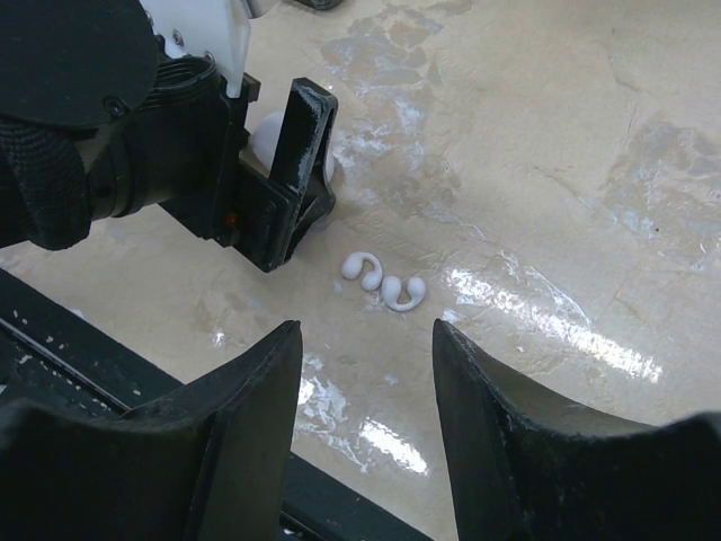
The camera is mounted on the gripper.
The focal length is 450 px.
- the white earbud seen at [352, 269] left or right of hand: Left
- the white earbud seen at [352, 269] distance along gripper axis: 4in
